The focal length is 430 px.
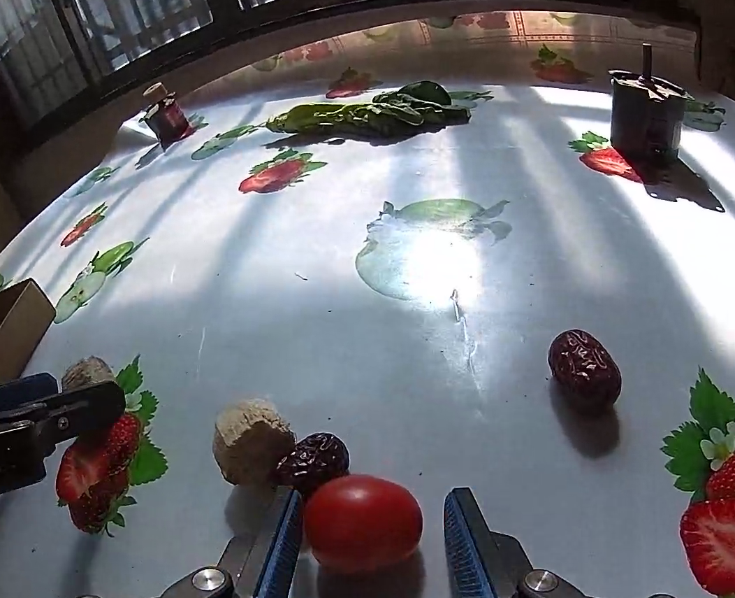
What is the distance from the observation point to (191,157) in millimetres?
459

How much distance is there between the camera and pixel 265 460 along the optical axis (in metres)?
0.12

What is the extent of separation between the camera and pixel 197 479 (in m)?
0.14

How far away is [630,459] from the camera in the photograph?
0.11 meters

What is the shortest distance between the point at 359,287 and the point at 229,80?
0.57 meters

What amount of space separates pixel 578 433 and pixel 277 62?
0.63 m

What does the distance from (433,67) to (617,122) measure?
302 mm

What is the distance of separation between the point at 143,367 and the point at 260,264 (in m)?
0.09

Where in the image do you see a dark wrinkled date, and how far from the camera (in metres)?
(316,455), 0.123 metres

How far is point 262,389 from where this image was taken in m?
0.17

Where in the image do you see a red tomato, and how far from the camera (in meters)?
(362, 518), 0.096 meters

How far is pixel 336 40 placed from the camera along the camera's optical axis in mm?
526

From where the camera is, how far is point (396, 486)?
0.10 meters

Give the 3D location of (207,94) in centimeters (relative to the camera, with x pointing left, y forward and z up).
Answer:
(25.6, 61.7, 34.9)

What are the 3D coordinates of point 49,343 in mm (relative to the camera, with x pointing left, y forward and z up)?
(228, 247, -19)

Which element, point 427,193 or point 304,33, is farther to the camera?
point 304,33

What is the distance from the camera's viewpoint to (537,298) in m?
0.17

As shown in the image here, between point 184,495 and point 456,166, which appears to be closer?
point 184,495

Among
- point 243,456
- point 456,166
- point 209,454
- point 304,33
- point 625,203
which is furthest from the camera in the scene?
point 304,33
